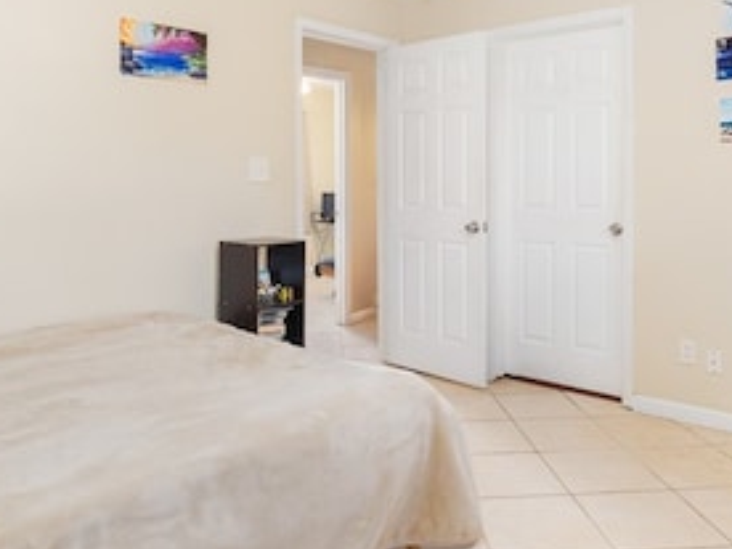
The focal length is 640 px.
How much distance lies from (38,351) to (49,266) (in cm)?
48

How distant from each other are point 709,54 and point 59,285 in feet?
10.6

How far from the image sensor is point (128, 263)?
9.84 feet

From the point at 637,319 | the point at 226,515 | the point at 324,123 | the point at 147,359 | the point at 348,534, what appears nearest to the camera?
the point at 226,515

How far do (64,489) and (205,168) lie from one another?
2066 millimetres

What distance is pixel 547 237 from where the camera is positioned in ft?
12.6

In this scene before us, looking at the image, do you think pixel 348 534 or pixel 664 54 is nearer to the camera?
pixel 348 534

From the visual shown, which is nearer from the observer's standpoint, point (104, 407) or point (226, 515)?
point (226, 515)

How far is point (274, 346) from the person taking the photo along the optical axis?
2422 millimetres

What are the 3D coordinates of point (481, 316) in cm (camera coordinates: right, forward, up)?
(70, 385, -22)

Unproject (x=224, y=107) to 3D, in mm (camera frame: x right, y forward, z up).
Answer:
(-734, 3245, 890)

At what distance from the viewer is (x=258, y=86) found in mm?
3370

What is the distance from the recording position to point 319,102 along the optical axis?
737 centimetres

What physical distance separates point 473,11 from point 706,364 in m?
2.43

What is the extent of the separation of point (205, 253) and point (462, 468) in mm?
1759

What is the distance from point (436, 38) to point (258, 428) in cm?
312

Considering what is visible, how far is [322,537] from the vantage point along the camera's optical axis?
5.91 ft

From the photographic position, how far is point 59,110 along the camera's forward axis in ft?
8.83

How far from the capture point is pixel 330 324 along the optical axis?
18.4ft

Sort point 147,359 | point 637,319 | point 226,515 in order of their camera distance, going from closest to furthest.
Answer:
point 226,515 → point 147,359 → point 637,319

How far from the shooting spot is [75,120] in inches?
108

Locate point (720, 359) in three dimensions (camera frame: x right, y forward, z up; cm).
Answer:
(177, 319, -40)

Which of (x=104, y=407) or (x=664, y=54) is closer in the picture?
(x=104, y=407)
